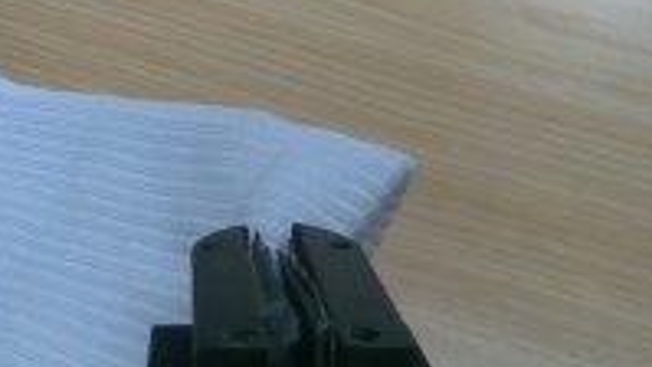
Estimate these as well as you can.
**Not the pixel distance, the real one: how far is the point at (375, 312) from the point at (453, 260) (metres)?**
It comes to 0.086 metres.

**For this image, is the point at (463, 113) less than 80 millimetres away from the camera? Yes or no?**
No

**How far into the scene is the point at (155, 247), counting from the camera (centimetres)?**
Approximately 12.7 centimetres.

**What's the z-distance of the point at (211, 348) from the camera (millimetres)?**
It's about 74 millimetres away.

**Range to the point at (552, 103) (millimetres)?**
The point at (552, 103) sits about 188 millimetres away.

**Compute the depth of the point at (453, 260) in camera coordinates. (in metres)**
About 0.164 metres.

